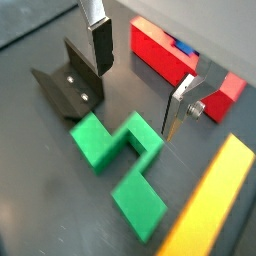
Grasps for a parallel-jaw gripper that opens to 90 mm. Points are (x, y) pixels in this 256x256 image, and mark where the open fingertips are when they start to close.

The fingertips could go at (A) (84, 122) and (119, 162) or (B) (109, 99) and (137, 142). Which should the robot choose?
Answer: A

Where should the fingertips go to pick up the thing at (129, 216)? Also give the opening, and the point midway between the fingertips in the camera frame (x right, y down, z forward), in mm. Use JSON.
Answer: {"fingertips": [[127, 156], [159, 131]], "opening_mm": 67, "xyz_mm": [32, 20, 267]}

